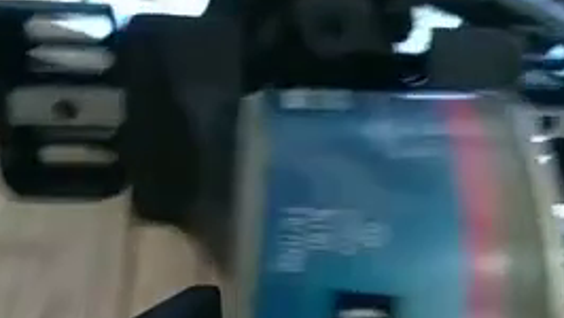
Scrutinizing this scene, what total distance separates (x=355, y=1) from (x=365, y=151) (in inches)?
4.48

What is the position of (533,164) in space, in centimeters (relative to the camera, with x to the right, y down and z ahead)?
(3.6, 0.1, 9.6)

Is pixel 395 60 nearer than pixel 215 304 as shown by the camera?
No

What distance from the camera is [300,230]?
9.0 centimetres

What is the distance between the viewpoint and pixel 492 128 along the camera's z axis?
0.327 ft

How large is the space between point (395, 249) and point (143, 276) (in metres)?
0.332

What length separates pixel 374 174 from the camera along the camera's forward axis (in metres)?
0.094

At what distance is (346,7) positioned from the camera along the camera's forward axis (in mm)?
201

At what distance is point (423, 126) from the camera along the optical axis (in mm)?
100

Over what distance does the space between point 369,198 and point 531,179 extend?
2.3 centimetres

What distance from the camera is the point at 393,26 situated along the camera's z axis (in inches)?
7.97

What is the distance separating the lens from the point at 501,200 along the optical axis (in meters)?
0.091

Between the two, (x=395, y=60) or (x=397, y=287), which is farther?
(x=395, y=60)

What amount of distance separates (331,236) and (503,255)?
0.074 feet

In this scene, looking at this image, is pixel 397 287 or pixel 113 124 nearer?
pixel 397 287

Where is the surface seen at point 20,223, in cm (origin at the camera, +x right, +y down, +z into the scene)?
(-14.4, 3.7, 40.2)

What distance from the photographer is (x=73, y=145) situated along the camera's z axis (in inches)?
7.78

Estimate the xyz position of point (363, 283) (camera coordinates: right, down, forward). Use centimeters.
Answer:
(1.1, 1.6, 8.7)

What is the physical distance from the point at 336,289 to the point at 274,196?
1.5 cm

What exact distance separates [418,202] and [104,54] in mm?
121

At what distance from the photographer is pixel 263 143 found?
9.8 cm
